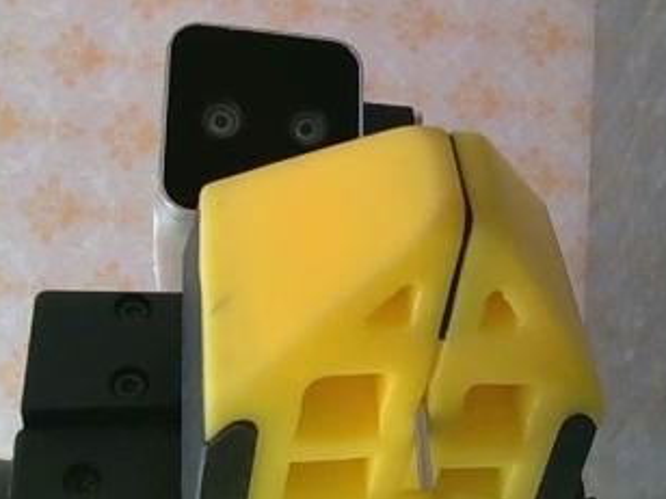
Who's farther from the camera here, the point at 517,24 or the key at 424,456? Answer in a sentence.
It's the point at 517,24.
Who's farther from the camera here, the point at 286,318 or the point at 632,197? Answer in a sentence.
It's the point at 632,197.
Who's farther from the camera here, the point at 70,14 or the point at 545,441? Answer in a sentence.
It's the point at 70,14.
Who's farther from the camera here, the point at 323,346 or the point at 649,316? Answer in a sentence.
It's the point at 649,316.
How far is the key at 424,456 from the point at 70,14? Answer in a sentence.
That's roughly 0.781 metres.
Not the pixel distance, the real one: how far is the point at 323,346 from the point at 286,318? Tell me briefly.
0.005 metres or so.
